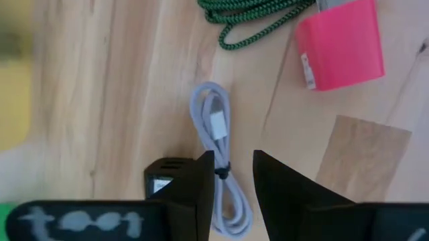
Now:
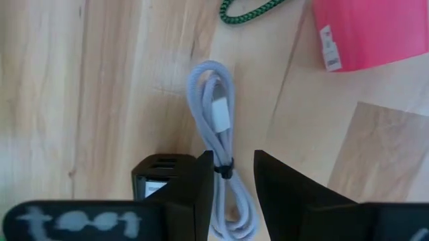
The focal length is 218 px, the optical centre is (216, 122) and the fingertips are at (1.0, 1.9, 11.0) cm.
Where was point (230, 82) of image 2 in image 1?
[226, 98]
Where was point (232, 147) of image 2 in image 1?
[229, 152]
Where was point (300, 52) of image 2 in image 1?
[286, 73]
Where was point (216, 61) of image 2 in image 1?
[214, 82]
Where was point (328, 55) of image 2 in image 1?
[308, 76]
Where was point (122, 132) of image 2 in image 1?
[136, 138]
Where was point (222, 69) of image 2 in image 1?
[218, 88]
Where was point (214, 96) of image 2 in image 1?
[213, 110]
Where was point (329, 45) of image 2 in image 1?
[307, 68]
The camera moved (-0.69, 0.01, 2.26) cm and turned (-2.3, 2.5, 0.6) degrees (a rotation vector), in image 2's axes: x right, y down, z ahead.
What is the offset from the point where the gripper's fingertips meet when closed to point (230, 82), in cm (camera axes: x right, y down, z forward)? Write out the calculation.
Same point in image 1: (226, 98)
Lens distortion: small
With the camera's turn undone = (226, 98) rotated by (2.3, -2.5, -0.6) degrees = (216, 89)
Parallax in x = 216 - 230 = -14 px
Pixels from centre = 216 - 216 = 0 px
Depth = (focal length * move right - pixels from centre * move ahead) / parallax = (218 * (-0.69) - 0 * 2.26) / (-14) = (-150.42 - 0) / (-14) = -150.42 / (-14) = 10.7 cm
Right of the camera = (x - centre x) * depth / focal length = (230 - 216) * 10.7 / 218 = 0.7 cm
Down from the camera = (y - centre y) * depth / focal length = (82 - 122) * 10.7 / 218 = -2.0 cm
Offset = (right, down, depth) - fingertips = (0.7, -2.0, 10.7) - (1.0, 1.9, 11.0) = (-0.3, -3.9, -0.3) cm
Would the fingertips close on that exact spot? no
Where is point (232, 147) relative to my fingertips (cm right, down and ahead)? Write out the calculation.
Same point in image 1: (229, 152)
Lens distortion: small, but the shift is too small to rely on once the turn is undone
Depth ≈ 13.4 cm
Right of the camera = (x - centre x) * depth / focal length = (232 - 216) * 13.4 / 218 = 1.0 cm
Down from the camera = (y - centre y) * depth / focal length = (147 - 122) * 13.4 / 218 = 1.5 cm
Offset = (right, down, depth) - fingertips = (1.0, 1.5, 13.4) - (1.0, 1.9, 11.0) = (0.0, -0.4, 2.4) cm
Would the fingertips close on that exact spot? no
